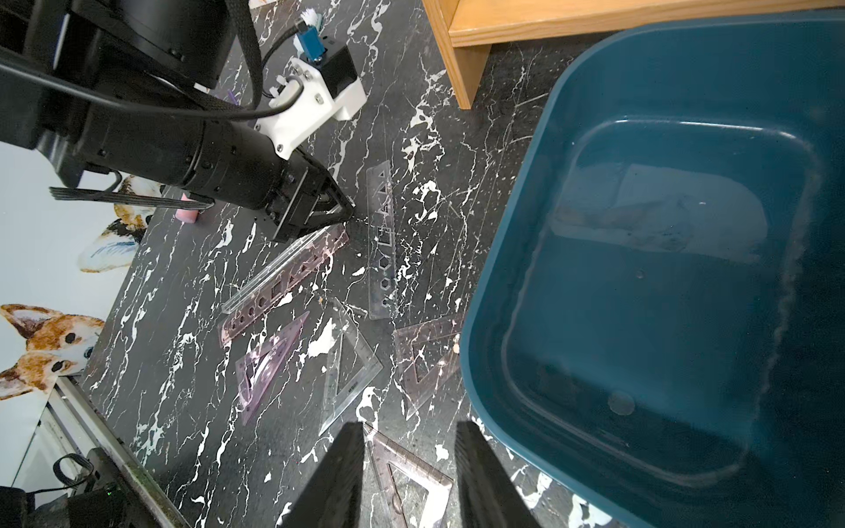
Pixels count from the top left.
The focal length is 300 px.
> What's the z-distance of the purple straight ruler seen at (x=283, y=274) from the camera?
About 0.353 meters.
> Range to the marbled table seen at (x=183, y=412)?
About 0.365 meters.
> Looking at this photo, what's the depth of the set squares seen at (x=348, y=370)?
About 0.281 meters.
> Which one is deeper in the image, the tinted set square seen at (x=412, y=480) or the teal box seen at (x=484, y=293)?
The tinted set square.
